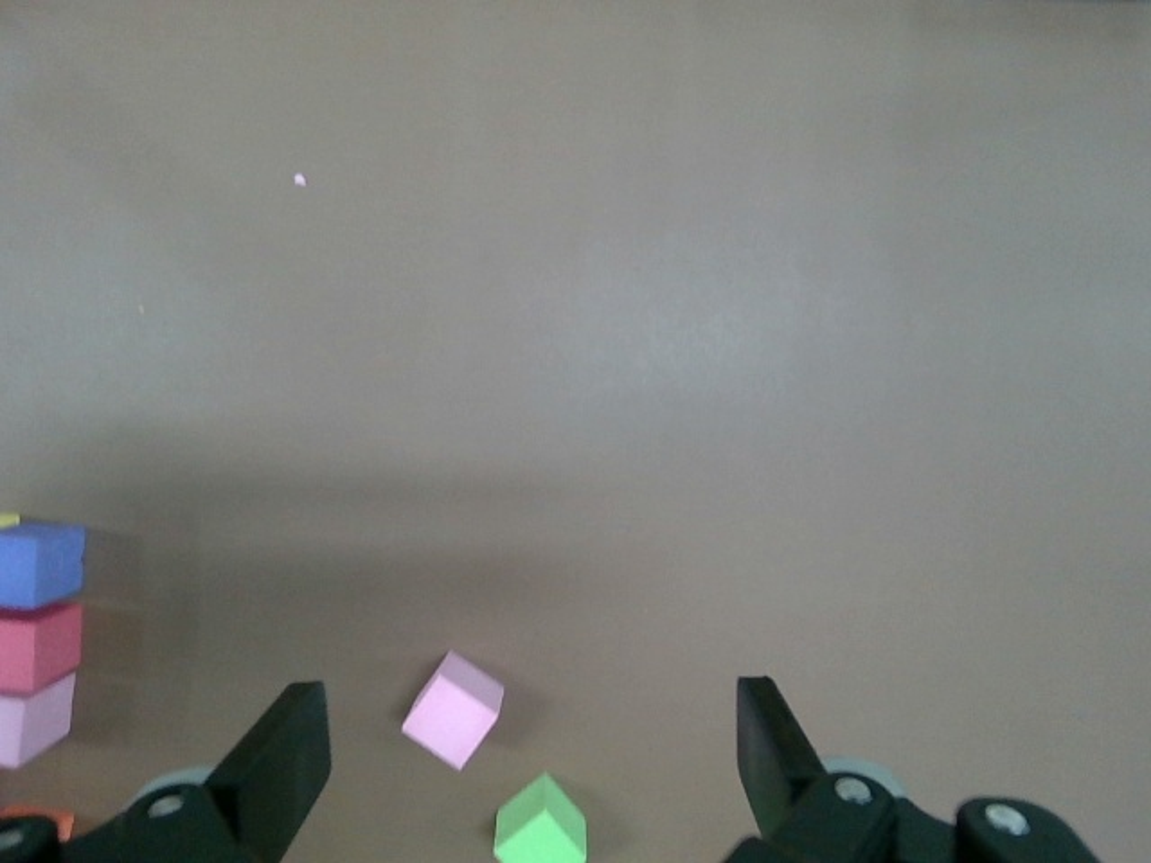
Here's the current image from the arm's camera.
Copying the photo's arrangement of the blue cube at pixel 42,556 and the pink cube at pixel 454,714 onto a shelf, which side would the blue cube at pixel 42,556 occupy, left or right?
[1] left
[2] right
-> 1
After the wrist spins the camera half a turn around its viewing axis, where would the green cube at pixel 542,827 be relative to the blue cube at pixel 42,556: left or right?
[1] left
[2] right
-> 1
